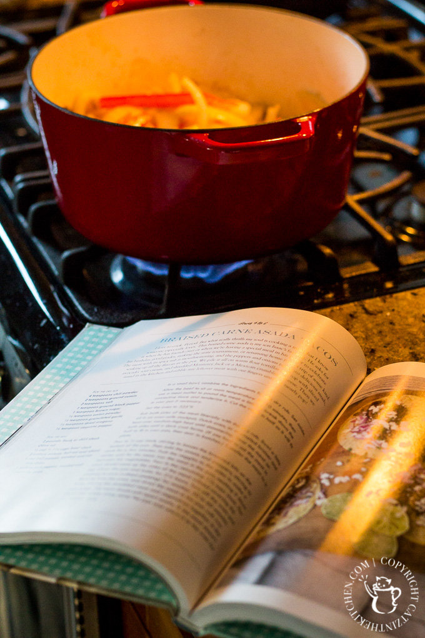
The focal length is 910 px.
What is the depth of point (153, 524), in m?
0.49
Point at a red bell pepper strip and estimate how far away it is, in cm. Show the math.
Position in the image: (161, 101)
Edge pixels: (99, 101), (237, 101)
Span in the image = 237 - 99 = 138 px
Physical span ≈ 11.7 cm
Depth = focal length · physical span / span in the image = 910 · 11.7 / 138 = 77.2 cm
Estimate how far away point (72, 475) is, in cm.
53.2
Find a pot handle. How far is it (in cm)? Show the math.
Position in the image: (247, 148)
Edge pixels: (176, 152), (312, 139)
Span in the image = √((312 - 176)² + (152 - 139)²) = 137 px
Physical span ≈ 9.0 cm
Depth = focal length · physical span / span in the image = 910 · 9.0 / 137 = 59.8 cm
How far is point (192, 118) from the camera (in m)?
0.76
